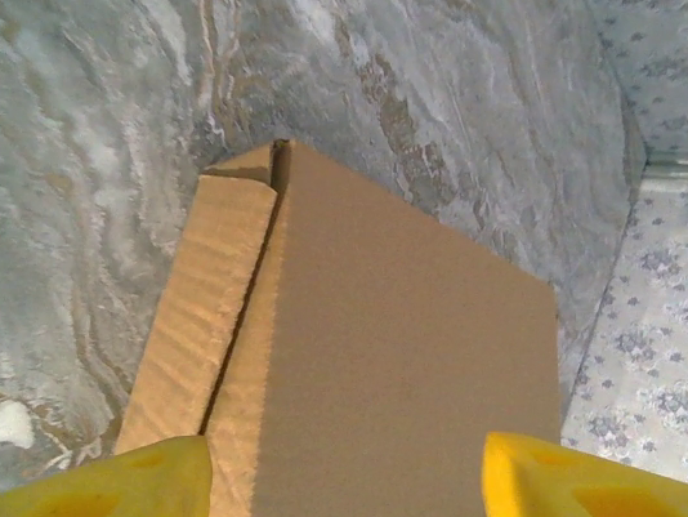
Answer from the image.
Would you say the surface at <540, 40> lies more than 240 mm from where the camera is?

Yes

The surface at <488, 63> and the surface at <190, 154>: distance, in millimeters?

Roughly 238 mm.

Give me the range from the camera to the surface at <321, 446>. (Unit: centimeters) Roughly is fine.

I'd say 18 cm.

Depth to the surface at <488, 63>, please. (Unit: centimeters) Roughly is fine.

Looks like 36 cm.

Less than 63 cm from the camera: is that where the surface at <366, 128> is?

Yes

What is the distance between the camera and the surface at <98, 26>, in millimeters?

The surface at <98, 26> sits about 181 mm away.

